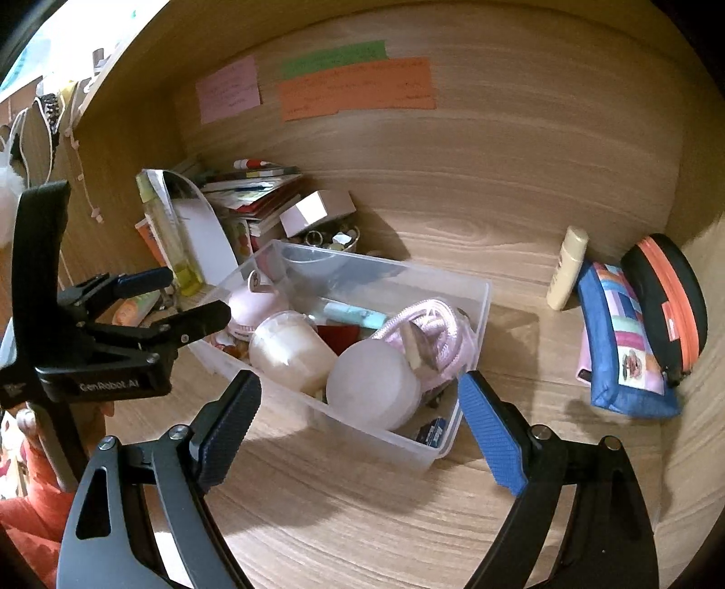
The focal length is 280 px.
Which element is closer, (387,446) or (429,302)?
(387,446)

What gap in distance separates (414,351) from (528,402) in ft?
0.44

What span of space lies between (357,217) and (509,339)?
0.26 m

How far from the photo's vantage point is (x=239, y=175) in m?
0.35

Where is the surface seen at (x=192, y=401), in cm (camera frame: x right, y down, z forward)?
(-18.1, 11.0, 25.5)

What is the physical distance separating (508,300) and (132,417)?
1.605ft

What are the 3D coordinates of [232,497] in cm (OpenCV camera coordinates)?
(-10.6, 16.6, 17.6)

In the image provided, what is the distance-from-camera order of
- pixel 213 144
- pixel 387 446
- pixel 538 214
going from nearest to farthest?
pixel 387 446, pixel 538 214, pixel 213 144

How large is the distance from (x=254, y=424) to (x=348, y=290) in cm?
18.1

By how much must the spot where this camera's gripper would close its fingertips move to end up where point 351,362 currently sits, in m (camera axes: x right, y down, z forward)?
(-0.006, 0.007, 0.068)

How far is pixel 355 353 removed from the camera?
0.655 ft

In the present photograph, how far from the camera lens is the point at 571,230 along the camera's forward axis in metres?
0.23

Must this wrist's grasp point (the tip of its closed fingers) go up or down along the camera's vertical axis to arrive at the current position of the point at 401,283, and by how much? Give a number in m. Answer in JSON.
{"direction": "up", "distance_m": 0.054}

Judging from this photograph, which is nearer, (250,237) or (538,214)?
(538,214)

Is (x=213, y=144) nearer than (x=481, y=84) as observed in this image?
No

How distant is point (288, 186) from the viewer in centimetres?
34.7

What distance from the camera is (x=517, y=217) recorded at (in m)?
0.28

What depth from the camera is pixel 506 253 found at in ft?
1.05

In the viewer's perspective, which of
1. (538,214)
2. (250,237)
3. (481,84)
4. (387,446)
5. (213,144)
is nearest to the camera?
(387,446)

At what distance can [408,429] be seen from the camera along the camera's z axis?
0.698 feet

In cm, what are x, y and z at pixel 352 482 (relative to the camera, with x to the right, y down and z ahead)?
(-0.4, 14.1, 18.5)

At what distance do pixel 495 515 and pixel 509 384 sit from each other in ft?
0.41

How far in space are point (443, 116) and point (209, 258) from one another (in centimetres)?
36.7

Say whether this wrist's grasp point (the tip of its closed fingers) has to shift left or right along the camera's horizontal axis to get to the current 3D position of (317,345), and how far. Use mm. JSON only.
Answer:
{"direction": "left", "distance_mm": 33}

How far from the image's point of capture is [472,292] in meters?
0.24

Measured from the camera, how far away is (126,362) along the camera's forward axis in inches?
3.65

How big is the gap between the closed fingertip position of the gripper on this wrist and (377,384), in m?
0.05
